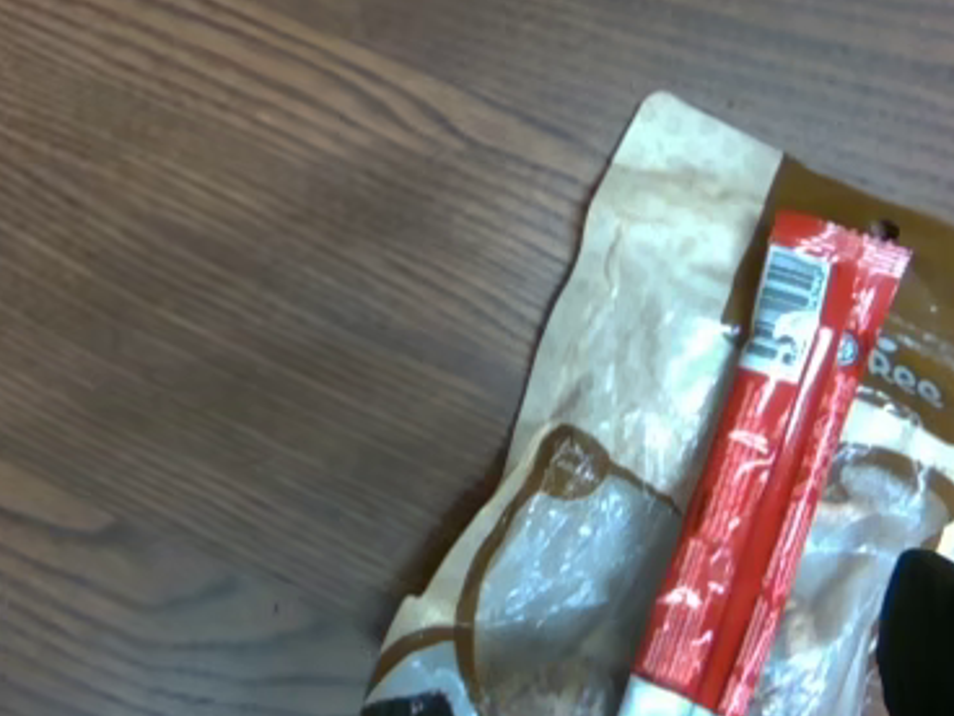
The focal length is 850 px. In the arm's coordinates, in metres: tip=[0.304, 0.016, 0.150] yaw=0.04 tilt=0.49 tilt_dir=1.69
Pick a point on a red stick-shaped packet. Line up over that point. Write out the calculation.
Red stick-shaped packet: pixel (833, 271)
Where the gripper would land: (444, 431)
Error right in the picture ≈ 0.099 m
Error up in the picture ≈ 0.046 m
Picture right, in the arm's axes = (cos(yaw), sin(yaw)) = (cos(0.04), sin(0.04)) = (0.999, 0.040)
Picture up, in the arm's axes = (-sin(yaw), cos(yaw)) = (-0.040, 0.999)
Move = error right · picture right + error up · picture up = 0.099 · (0.999, 0.040) + 0.046 · (-0.040, 0.999) = (0.097, 0.050) m
New position = tip + move = (0.304, 0.016) + (0.097, 0.050) = (0.401, 0.066) m
Length of the move = √(0.097² + 0.050²) = 0.109 m
Lined up before the move (within 0.02 m)? 0.109 ≥ 0.02, so no
